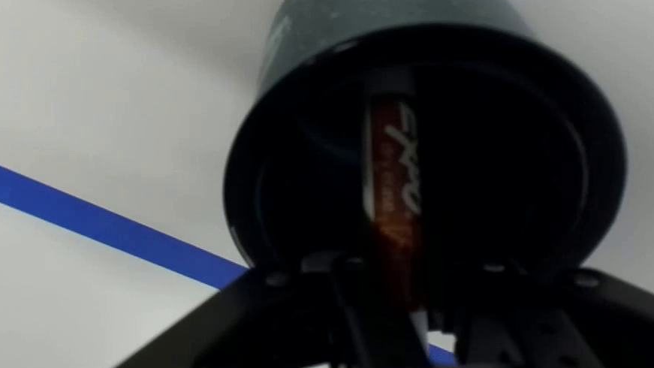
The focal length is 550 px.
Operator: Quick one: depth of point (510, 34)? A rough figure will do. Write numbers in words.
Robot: Twelve centimetres
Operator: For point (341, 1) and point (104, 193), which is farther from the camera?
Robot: Point (104, 193)
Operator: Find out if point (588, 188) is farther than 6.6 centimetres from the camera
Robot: Yes
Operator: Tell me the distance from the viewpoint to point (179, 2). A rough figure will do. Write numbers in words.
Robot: Twenty centimetres
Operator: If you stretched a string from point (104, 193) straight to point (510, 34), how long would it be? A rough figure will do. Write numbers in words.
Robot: Twenty-one centimetres
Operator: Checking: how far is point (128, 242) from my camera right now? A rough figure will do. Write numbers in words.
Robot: Twenty-eight centimetres
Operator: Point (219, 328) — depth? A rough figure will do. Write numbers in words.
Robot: Ten centimetres
